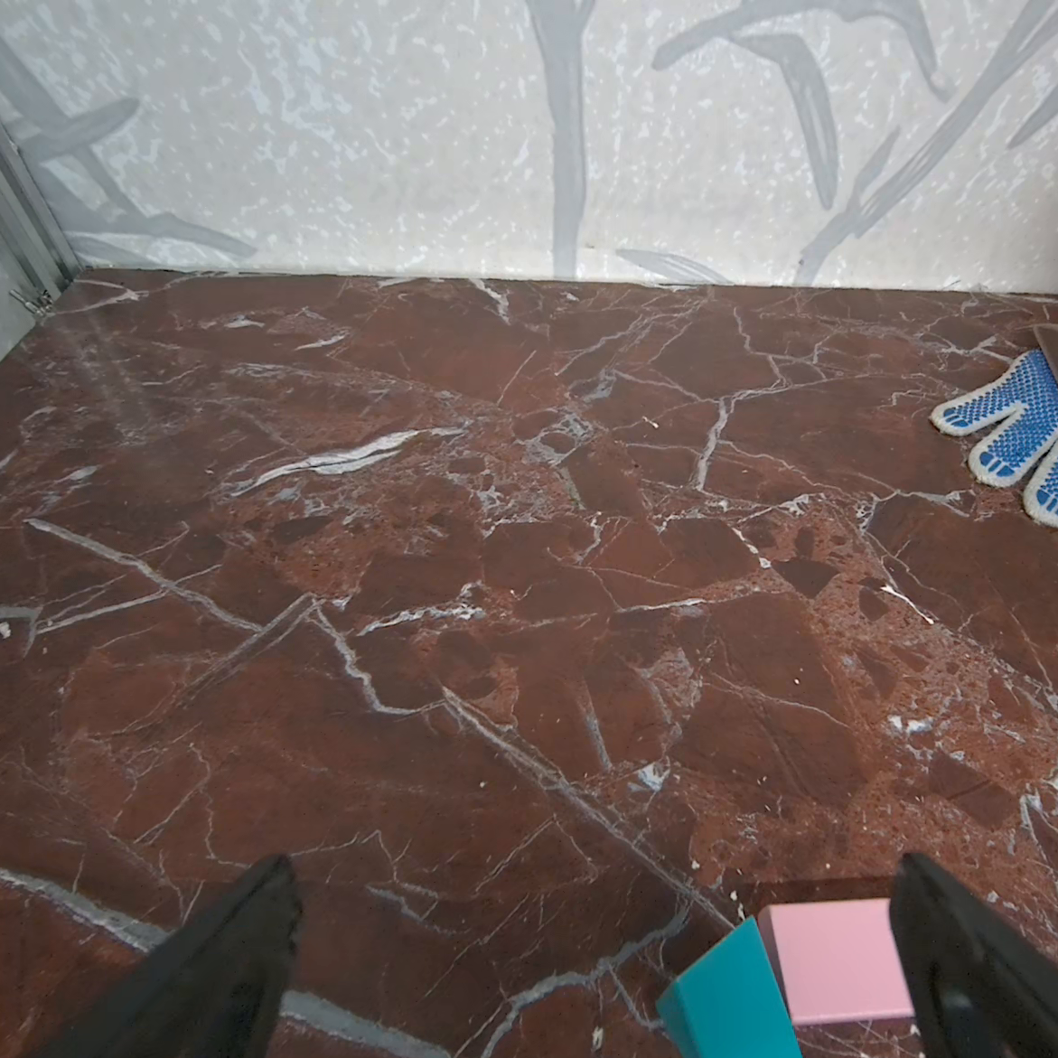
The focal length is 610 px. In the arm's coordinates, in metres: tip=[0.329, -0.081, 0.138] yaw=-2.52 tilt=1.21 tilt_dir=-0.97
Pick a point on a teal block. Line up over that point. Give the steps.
Teal block: pixel (734, 1018)
Spot straight below the gripper: (567, 1014)
Error right in the picture ≈ 0.046 m
Error up in the picture ≈ -0.004 m
Picture right, in the arm's axes = (cos(yaw), sin(yaw)) = (cos(-2.52), sin(-2.52)) = (-0.813, -0.582)
Picture up, in the arm's axes = (-sin(yaw), cos(yaw)) = (0.582, -0.813)
Move = error right × picture right + error up × picture up = 0.046 × (-0.813, -0.582) + (-0.004) × (0.582, -0.813) = (-0.040, -0.024) m
Goal = tip + move = (0.329, -0.081) + (-0.040, -0.024) = (0.289, -0.105) m
Distance to move = √((-0.040)² + (-0.024)²) = 0.047 m
Lined up before the move (within 0.02 m)? 0.047 ≥ 0.02, so no
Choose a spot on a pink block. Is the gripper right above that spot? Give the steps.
Pink block: pixel (833, 959)
Spot straight below the gripper: (567, 1014)
Error right in the picture ≈ 0.083 m
Error up in the picture ≈ 0.012 m
Picture right, in the arm's axes = (cos(yaw), sin(yaw)) = (cos(-2.52), sin(-2.52)) = (-0.813, -0.582)
Picture up, in the arm's axes = (-sin(yaw), cos(yaw)) = (0.582, -0.813)
Move = error right × picture right + error up × picture up = 0.083 × (-0.813, -0.582) + 0.012 × (0.582, -0.813) = (-0.060, -0.058) m
Goal = tip + move = (0.329, -0.081) + (-0.060, -0.058) = (0.269, -0.139) m
Distance to move = √((-0.060)² + (-0.058)²) = 0.083 m
Lined up (within 0.02 m)? 0.083 ≥ 0.02, so no
